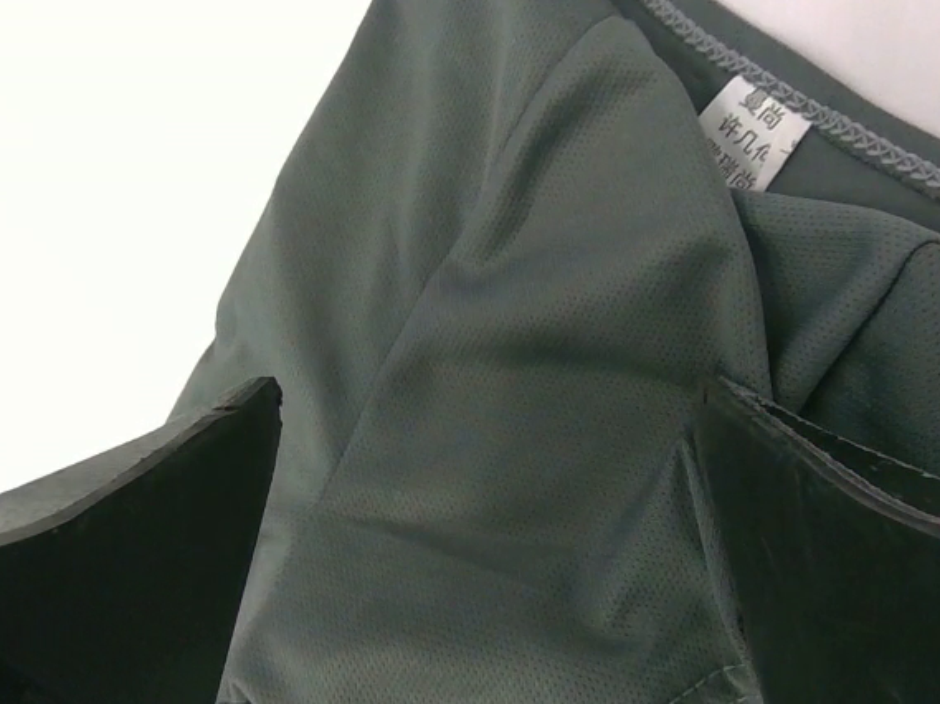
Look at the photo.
* **white label visible:** yes
